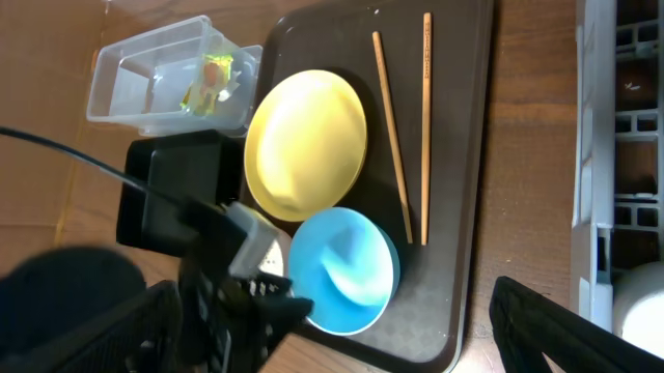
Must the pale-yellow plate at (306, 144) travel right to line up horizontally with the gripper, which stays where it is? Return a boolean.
True
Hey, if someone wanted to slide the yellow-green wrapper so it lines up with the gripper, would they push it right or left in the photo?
Right.
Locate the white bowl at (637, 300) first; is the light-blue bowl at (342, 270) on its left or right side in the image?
Left.
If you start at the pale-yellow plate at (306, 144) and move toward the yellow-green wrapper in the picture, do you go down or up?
Up.
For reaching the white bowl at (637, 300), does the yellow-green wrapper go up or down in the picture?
Down.
